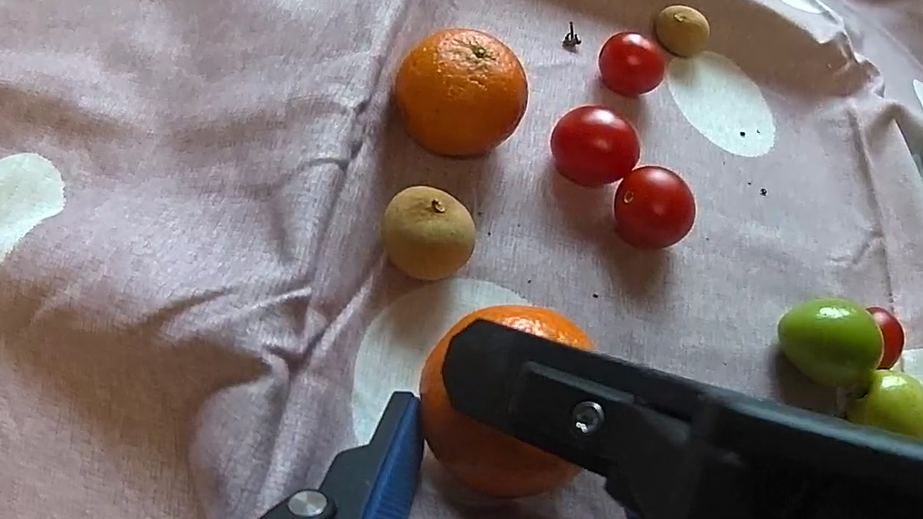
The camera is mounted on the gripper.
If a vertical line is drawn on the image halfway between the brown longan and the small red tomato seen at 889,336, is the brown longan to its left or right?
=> left
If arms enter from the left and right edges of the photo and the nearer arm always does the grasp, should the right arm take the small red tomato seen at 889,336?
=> yes
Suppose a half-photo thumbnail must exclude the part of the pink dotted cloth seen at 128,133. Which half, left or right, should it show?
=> right
